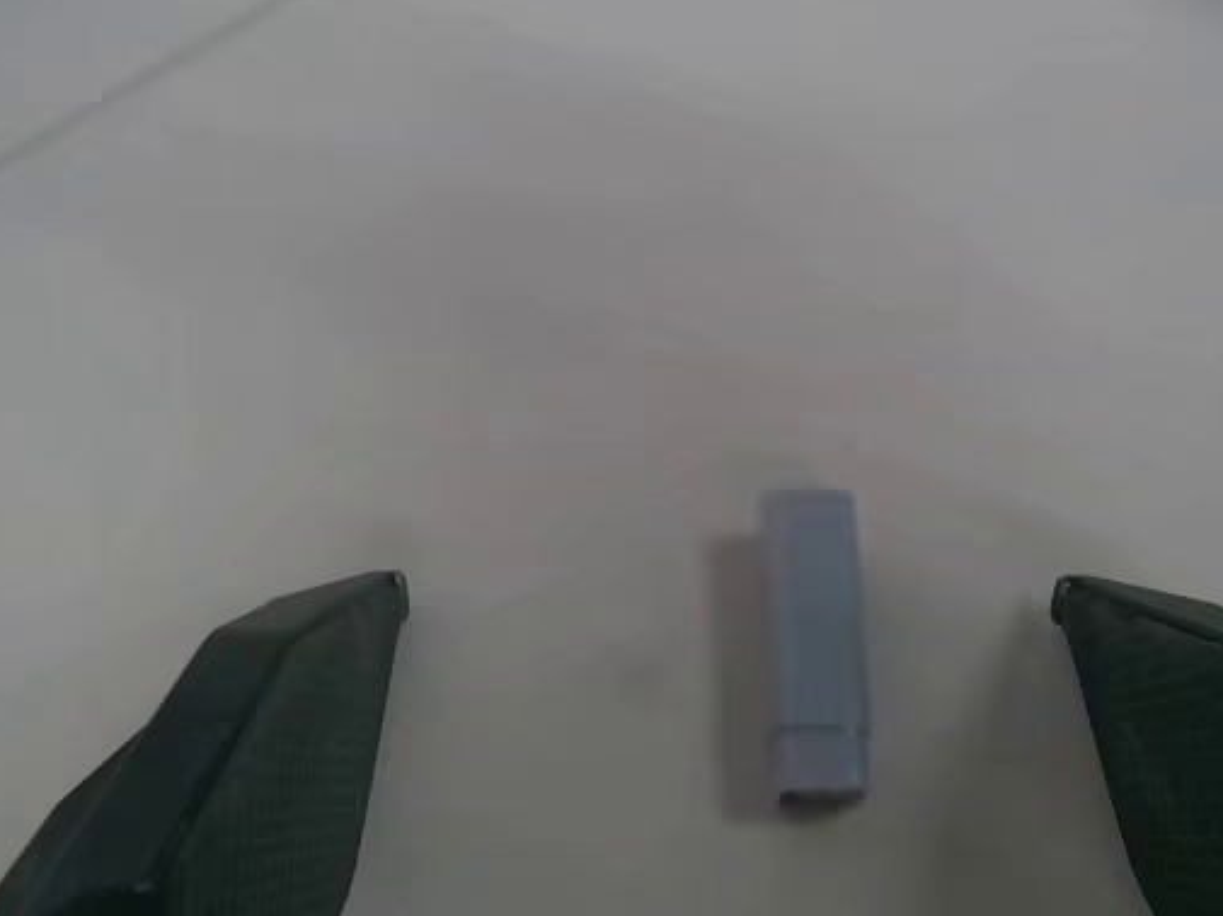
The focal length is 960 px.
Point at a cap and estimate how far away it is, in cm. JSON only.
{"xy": [810, 650], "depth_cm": 9.8}
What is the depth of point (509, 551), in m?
0.110
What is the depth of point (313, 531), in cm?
11.1
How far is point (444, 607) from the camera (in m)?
0.107
